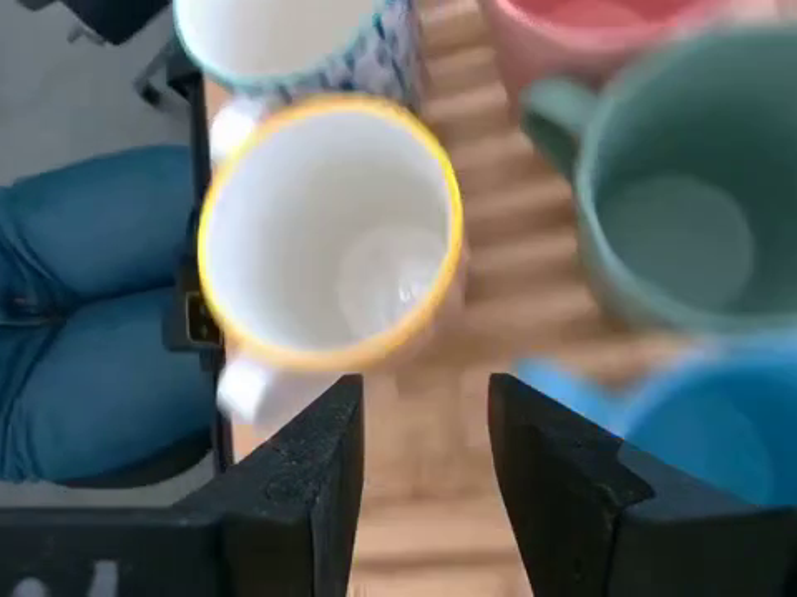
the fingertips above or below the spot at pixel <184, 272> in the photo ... Below
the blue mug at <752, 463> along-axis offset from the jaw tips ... 71 mm
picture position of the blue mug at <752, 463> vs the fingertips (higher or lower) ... Lower
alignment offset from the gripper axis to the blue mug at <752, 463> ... Right by 131 mm / down by 73 mm
